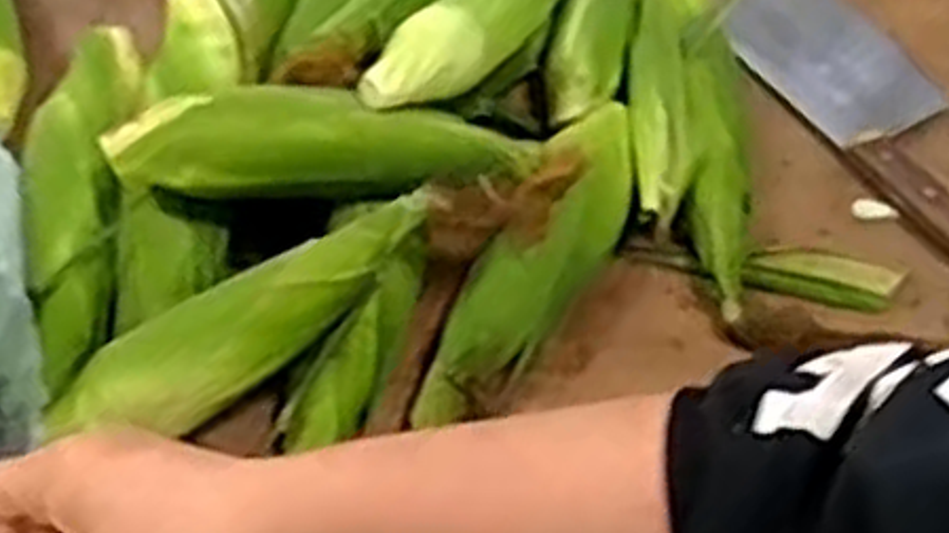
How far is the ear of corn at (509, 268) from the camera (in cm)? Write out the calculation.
Edges: (624, 106), (423, 428)
Physical size ≈ 23.6 cm
Size in the image = √((624 − 423)² + (428 − 106)²) = 380 px
Focal length ≈ 1410 px
Distance from the camera = focal length × physical size / size in the image = 1410 × 23.6 / 380 = 87.6 cm
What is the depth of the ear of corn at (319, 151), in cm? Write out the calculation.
Edges: (101, 142), (537, 145)
Physical size ≈ 26.4 cm
Size in the image = √((537 − 101)² + (145 − 142)²) = 436 px
Distance from the camera = focal length × physical size / size in the image = 1410 × 26.4 / 436 = 85.4 cm
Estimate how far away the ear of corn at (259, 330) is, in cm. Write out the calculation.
Edges: (45, 436), (426, 217)
Physical size ≈ 25.4 cm
Size in the image = √((426 − 45)² + (436 − 217)²) = 439 px
Distance from the camera = focal length × physical size / size in the image = 1410 × 25.4 / 439 = 81.6 cm
